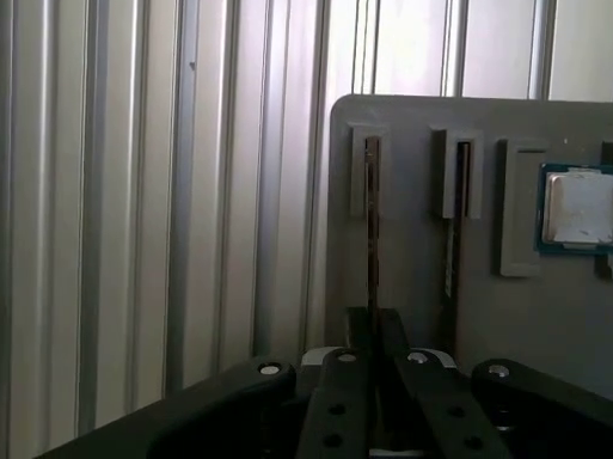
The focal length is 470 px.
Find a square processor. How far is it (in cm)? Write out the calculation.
Position in the image: (580, 219)
Endpoints: (579, 252), (583, 166)
Span in pixels = √((583 − 579)² + (252 − 166)²) = 86 px
Actual span ≈ 3.6 cm
Distance = focal length × actual span / span in pixels = 470 × 3.6 / 86 = 19.7 cm
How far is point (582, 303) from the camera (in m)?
0.21
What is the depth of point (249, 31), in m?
0.21
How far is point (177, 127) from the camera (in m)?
0.21
